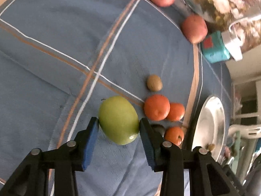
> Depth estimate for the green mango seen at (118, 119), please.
110 mm
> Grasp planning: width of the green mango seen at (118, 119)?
38 mm
